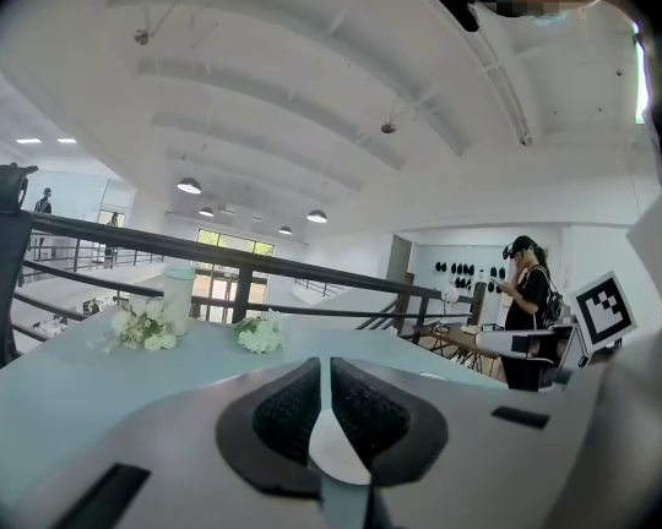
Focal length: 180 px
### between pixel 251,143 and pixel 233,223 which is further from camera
Pixel 233,223

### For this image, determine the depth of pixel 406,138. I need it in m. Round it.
3.0 meters

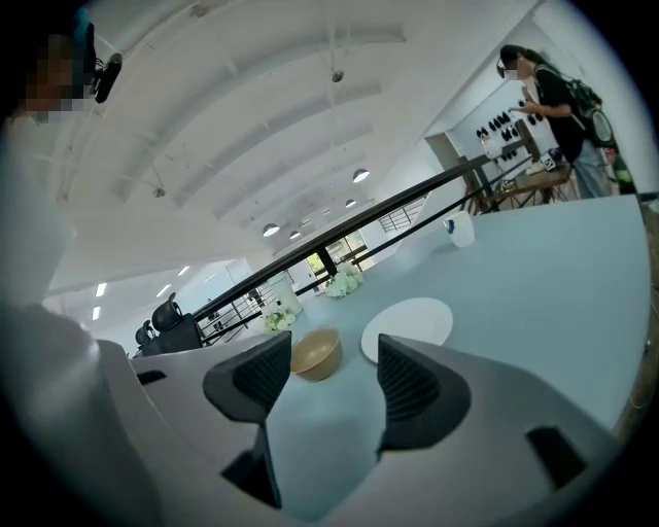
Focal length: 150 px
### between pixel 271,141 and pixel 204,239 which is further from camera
Pixel 204,239

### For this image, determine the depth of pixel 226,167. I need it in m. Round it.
2.8 meters

